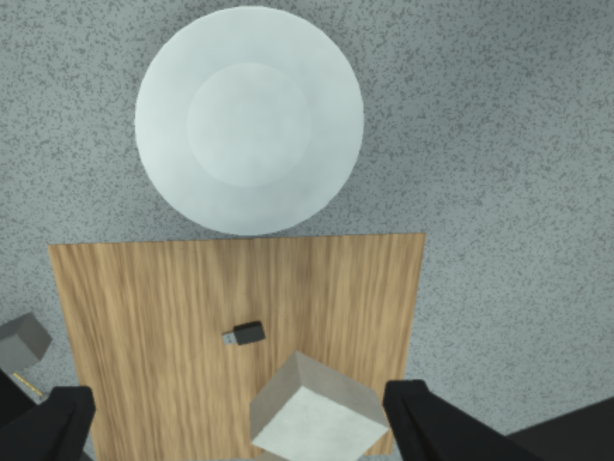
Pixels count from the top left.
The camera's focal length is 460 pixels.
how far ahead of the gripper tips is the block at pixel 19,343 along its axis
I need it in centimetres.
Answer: Roughly 22 cm
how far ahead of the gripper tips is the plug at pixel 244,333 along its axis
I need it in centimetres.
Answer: Roughly 25 cm
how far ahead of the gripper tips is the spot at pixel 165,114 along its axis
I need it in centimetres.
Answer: Roughly 25 cm
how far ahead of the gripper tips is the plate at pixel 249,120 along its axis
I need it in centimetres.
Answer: Roughly 26 cm
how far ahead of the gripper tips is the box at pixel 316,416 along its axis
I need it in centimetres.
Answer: Roughly 21 cm
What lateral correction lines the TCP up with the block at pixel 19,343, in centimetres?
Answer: 19 cm left
